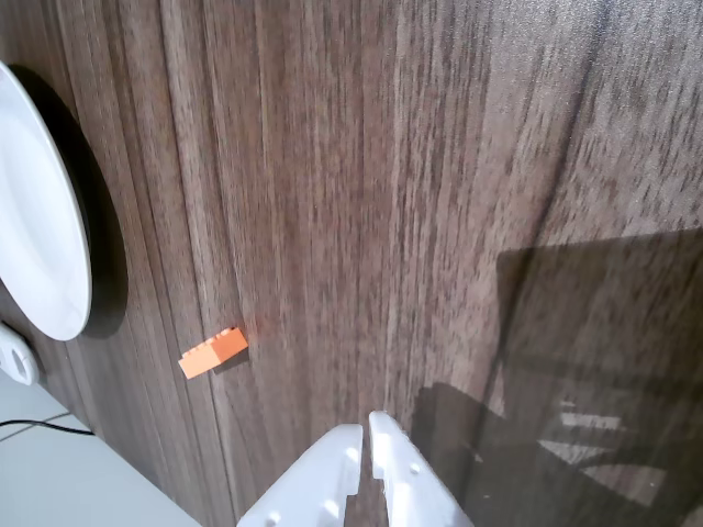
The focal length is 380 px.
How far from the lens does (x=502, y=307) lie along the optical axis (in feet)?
0.348

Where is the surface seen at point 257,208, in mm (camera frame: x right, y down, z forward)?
(-25, -31, 148)

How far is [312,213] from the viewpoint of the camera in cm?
13.4

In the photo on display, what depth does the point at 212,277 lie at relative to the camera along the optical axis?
180 mm

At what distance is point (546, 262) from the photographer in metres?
0.096

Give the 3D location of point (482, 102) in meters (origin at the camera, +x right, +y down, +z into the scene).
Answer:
(0.039, -0.045, 0.092)

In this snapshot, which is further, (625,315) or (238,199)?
(238,199)

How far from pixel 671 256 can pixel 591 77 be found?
42 mm

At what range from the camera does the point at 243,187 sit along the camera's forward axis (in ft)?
0.487

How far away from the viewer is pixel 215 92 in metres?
0.140

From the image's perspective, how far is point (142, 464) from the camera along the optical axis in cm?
32.7

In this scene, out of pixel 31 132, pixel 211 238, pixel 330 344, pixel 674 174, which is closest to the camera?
pixel 674 174

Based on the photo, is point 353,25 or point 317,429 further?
point 317,429

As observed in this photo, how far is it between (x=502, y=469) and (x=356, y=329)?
0.064 m

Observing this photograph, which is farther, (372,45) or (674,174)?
(372,45)

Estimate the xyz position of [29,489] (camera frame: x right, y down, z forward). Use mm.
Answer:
(-275, 189, 356)

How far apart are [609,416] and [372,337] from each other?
69mm

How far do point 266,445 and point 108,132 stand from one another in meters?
0.178

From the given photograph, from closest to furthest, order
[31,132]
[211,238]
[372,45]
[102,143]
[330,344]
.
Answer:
[372,45], [330,344], [211,238], [102,143], [31,132]

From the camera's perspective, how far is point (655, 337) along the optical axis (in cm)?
8.8

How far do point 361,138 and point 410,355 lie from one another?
0.071m

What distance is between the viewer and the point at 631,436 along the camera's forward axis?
9.7 cm

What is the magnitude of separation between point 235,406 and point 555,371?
155 mm
